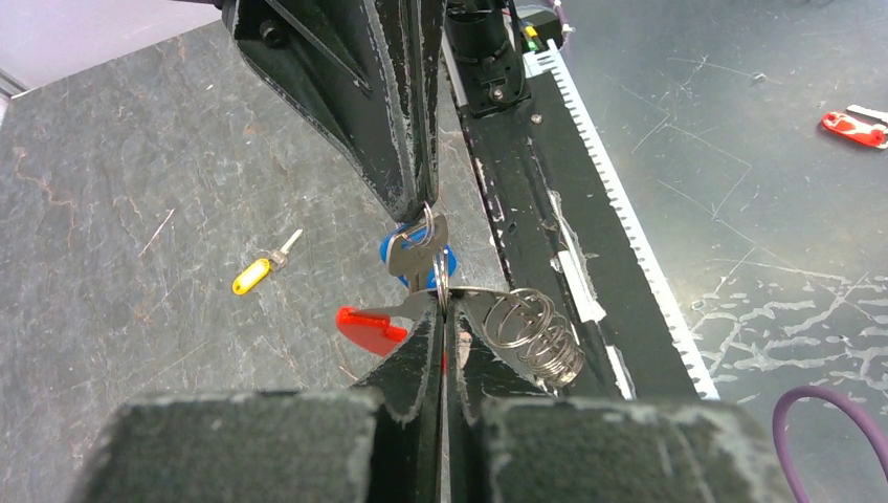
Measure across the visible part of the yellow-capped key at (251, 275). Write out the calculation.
Physical span ≈ 5.0 cm
Opposite edges: (233, 291), (268, 261)
Span in pixels = √((268 - 233)² + (291 - 261)²) = 46 px
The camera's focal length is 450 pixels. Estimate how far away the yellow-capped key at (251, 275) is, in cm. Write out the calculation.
Distance from the camera = focal length × physical span / span in pixels = 450 × 5.0 / 46 = 48.9 cm
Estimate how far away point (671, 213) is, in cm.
41.3
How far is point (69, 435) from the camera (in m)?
0.456
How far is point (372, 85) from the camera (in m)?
0.125
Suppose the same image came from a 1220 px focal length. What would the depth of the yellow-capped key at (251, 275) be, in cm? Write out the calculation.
Distance from the camera = focal length × physical span / span in pixels = 1220 × 5.0 / 46 = 132.6 cm
